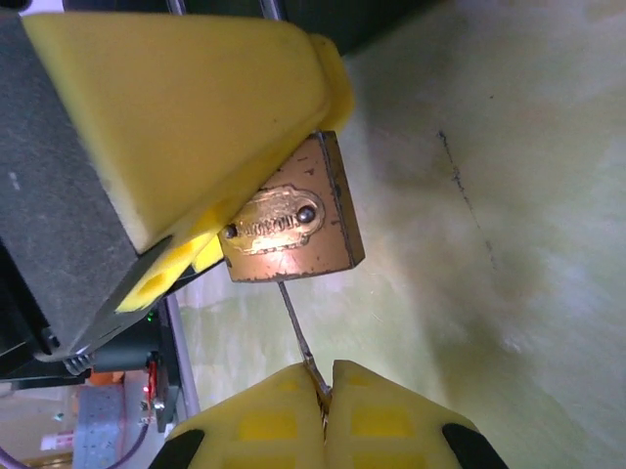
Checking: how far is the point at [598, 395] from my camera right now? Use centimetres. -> Approx. 6.2 centimetres.
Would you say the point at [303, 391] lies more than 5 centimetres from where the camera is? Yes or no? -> Yes.
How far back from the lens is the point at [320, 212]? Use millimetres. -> Approx. 70 millimetres.
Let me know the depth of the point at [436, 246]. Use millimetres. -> Approx. 94 millimetres.
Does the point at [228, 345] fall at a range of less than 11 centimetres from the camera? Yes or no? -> No.
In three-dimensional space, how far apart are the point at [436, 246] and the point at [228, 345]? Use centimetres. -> Approx. 16.9 centimetres.
